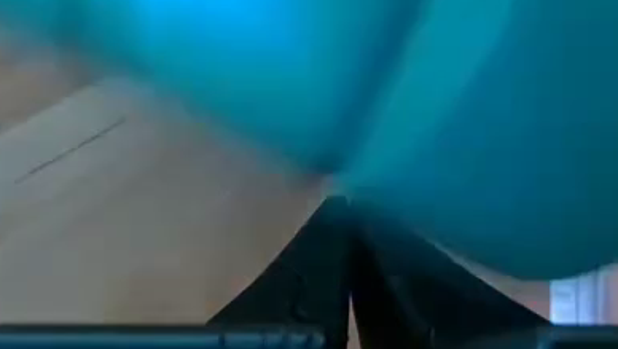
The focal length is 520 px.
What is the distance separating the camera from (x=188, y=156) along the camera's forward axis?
0.134m

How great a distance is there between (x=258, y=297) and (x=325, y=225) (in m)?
0.026

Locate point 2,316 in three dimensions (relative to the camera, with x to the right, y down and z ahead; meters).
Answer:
(-0.066, 0.031, 0.114)

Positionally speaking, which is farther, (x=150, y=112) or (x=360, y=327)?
(x=150, y=112)

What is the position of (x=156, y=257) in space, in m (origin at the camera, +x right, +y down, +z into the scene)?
(-0.037, 0.020, 0.128)

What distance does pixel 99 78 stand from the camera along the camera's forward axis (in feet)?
0.421

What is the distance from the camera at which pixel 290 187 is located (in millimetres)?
144

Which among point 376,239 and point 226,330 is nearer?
point 226,330

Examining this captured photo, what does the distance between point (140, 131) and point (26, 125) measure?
2.6 centimetres

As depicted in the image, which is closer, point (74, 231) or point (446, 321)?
point (446, 321)

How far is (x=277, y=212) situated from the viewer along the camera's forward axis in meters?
0.142

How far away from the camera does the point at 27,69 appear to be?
0.402 ft

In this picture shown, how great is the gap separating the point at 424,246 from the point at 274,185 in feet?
0.219

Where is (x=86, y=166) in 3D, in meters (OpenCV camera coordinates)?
(-0.054, -0.002, 0.125)

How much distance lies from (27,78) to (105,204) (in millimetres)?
36

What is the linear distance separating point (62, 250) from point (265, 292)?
0.242 ft

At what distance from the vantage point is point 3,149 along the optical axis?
118 millimetres

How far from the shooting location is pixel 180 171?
5.24 inches

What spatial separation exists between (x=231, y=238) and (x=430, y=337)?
8.2cm

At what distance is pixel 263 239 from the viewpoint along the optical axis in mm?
139

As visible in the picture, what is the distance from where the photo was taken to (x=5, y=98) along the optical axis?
0.120m

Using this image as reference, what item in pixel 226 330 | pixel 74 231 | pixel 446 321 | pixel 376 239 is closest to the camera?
pixel 226 330

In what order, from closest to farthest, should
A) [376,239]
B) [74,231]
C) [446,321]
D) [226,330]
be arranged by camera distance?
[226,330], [446,321], [376,239], [74,231]
